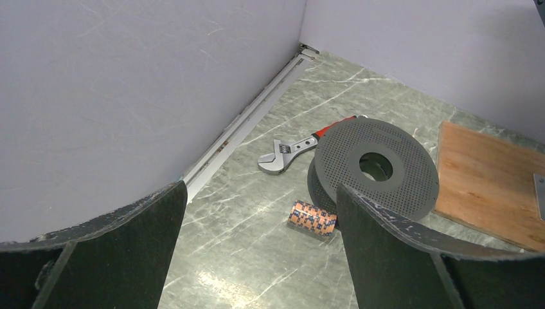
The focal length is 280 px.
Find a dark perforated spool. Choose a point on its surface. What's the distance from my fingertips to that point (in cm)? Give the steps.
Where the fingertips would meet: pixel (260, 189), depth ≈ 14.9 cm
Dark perforated spool: pixel (358, 136), depth ≈ 47.1 cm
Ahead = object depth − fingertip depth = 47.1 − 14.9 = 32.2 cm
Right of the fingertips ≈ 15.3 cm
Down from the fingertips ≈ -5.0 cm
Total distance = √(ahead² + right² + down²) = √(32.2² + 15.3² + (-5.0)²) = 36.0 cm
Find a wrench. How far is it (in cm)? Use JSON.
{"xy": [273, 162], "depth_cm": 49.3}
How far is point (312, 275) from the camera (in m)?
0.406
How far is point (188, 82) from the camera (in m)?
0.409
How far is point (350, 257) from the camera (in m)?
0.122
